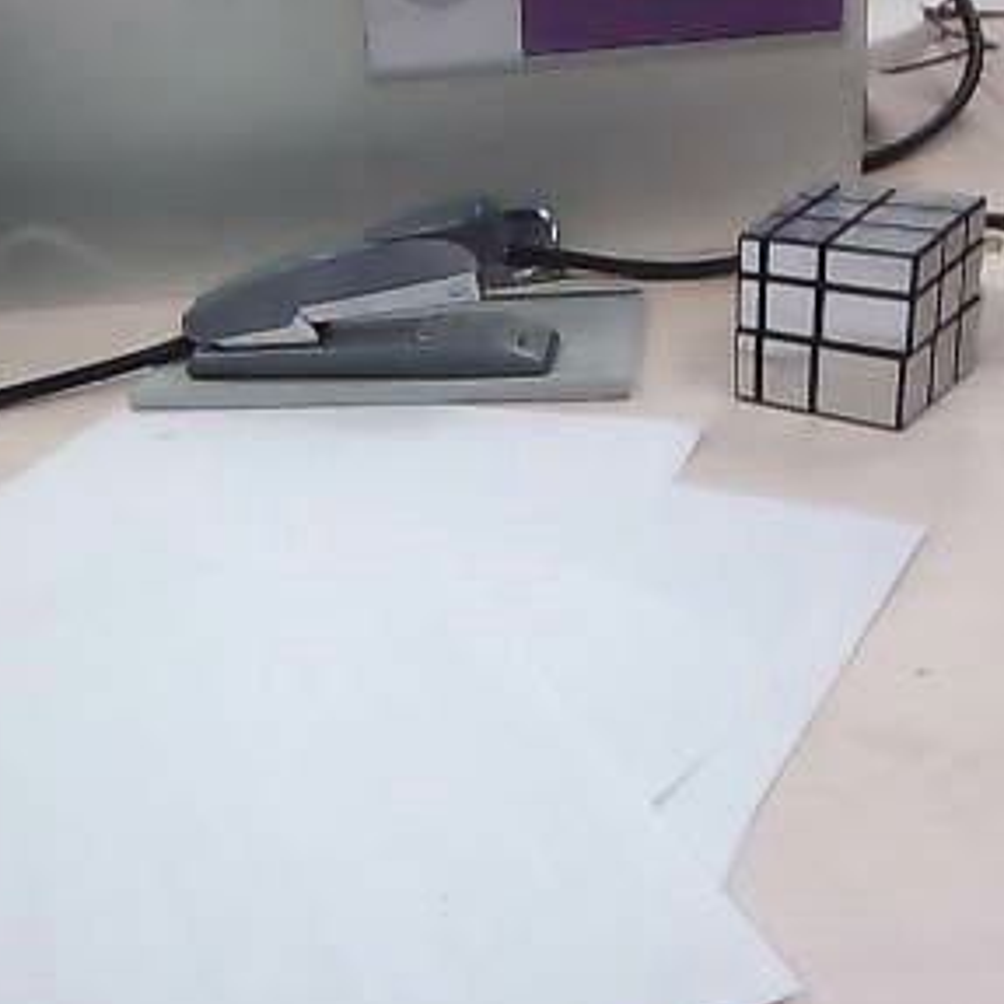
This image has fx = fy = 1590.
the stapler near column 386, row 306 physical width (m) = 0.054
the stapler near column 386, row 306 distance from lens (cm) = 56.6
